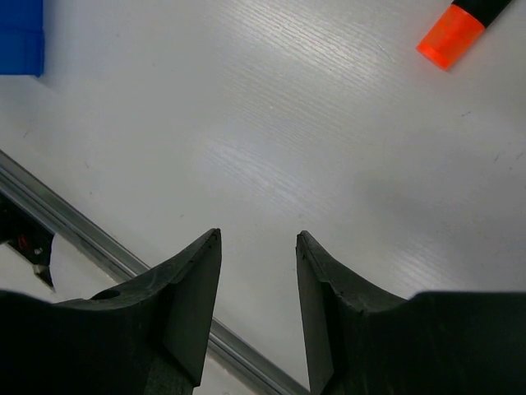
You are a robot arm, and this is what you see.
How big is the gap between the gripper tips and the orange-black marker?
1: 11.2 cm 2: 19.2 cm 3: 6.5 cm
2
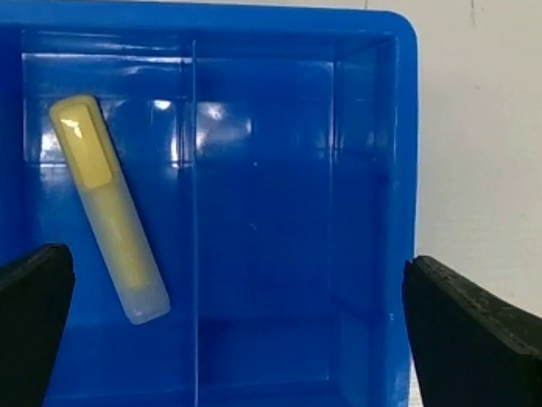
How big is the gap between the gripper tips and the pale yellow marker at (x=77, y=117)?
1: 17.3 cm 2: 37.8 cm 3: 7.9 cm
1
